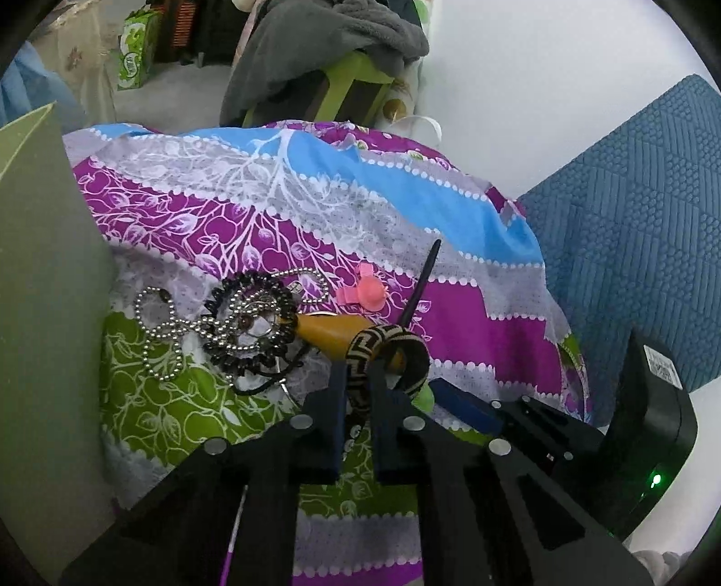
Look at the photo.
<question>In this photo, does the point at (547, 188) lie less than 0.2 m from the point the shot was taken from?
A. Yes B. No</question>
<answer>B.</answer>
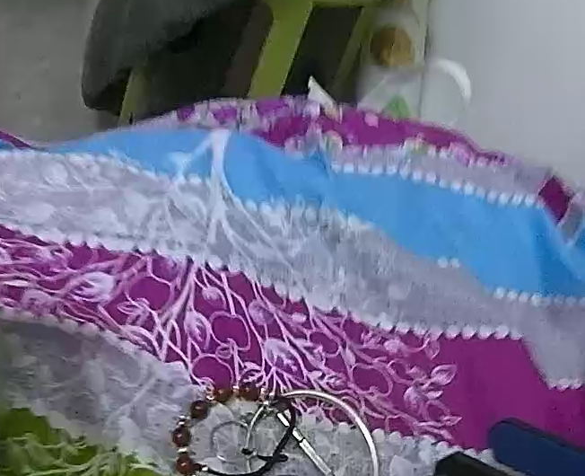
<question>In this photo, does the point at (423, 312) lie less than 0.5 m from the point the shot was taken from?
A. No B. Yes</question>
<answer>B.</answer>
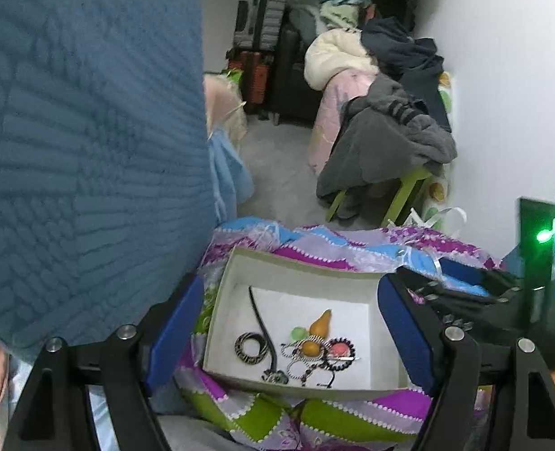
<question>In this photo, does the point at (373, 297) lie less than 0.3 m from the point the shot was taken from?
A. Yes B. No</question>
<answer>B.</answer>
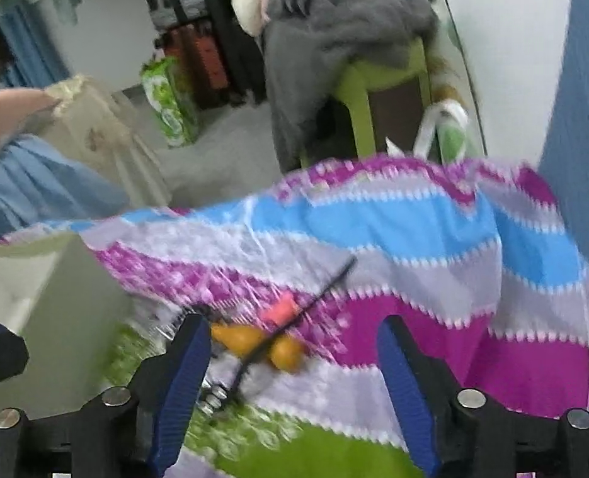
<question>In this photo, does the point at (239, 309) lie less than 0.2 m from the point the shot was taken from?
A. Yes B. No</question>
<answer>B.</answer>
